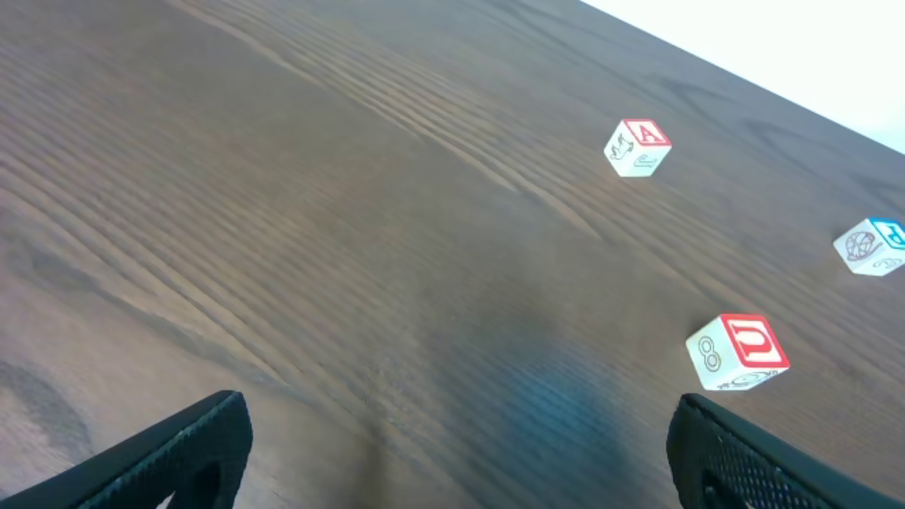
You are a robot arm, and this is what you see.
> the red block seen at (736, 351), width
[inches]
1.7
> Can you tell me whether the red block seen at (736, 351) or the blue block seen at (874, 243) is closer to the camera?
red block
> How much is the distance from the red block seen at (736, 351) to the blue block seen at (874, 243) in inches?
7.5
